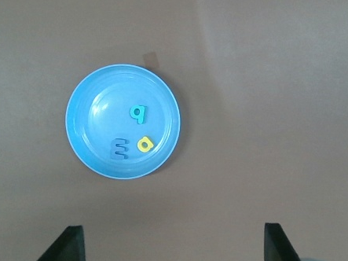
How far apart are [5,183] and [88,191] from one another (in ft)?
0.51

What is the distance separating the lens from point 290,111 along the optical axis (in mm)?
525

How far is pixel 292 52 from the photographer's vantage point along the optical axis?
1.688ft

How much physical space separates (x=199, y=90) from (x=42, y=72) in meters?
0.29

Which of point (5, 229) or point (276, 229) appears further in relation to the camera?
point (5, 229)

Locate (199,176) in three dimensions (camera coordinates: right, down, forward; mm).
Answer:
(47, 82, 552)

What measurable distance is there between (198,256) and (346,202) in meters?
0.28

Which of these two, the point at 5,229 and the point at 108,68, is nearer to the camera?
the point at 108,68

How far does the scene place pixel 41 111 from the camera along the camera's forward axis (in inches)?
22.37

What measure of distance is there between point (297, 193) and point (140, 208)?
0.28 metres

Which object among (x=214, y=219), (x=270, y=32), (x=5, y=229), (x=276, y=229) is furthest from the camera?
(x=5, y=229)

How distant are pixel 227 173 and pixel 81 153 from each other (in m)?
0.26

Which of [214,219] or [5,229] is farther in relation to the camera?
[5,229]

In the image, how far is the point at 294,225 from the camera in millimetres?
545

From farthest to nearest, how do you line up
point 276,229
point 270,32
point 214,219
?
1. point 214,219
2. point 270,32
3. point 276,229

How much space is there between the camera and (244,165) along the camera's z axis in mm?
542

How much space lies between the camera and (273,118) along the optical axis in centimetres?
52.9

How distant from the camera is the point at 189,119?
0.54 meters

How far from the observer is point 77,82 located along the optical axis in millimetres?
556

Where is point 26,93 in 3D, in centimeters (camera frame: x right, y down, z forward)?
(-26.8, -6.8, 56.7)

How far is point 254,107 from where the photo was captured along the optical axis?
530 millimetres

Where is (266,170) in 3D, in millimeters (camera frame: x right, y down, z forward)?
(166, 71, 539)

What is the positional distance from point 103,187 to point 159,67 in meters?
0.24
